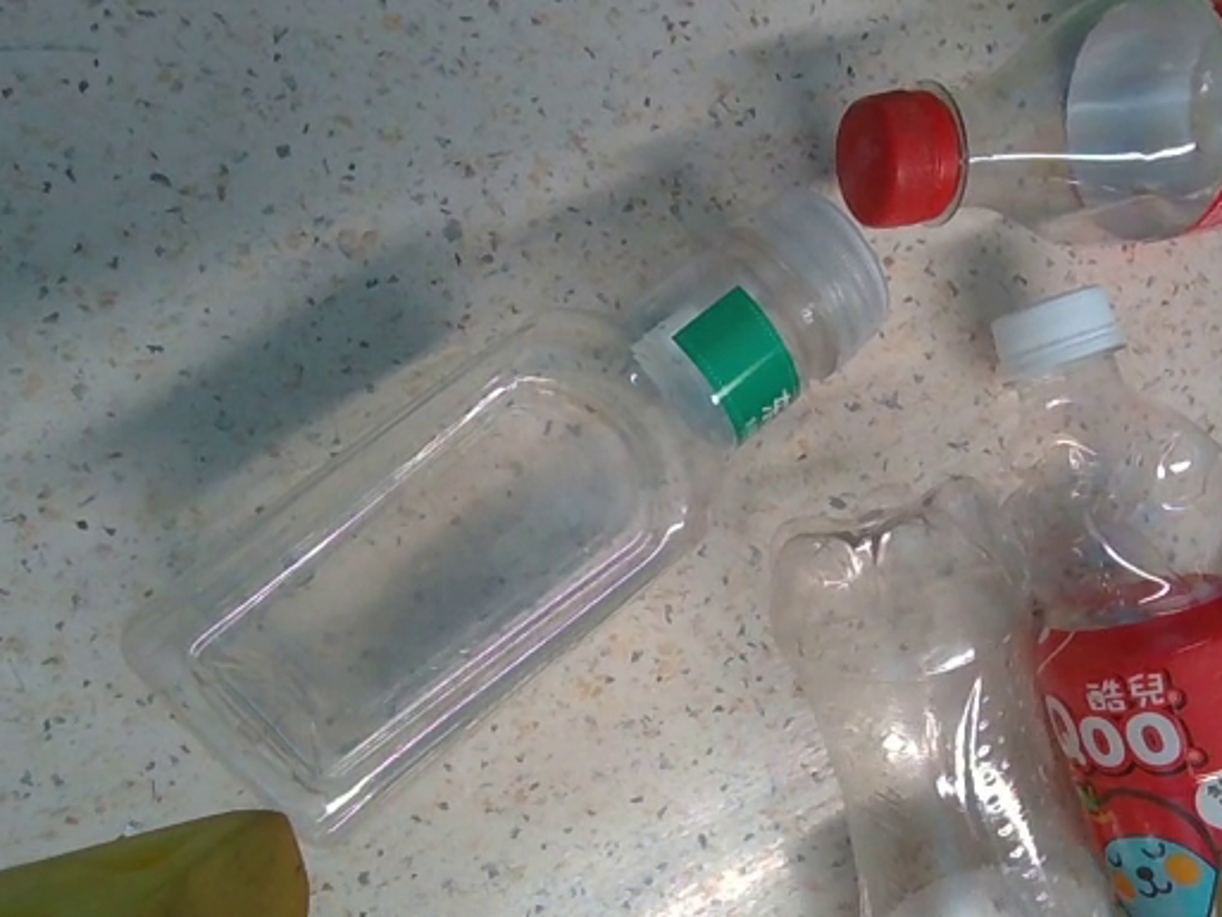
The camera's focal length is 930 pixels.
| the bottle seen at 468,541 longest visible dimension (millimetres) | 158 |
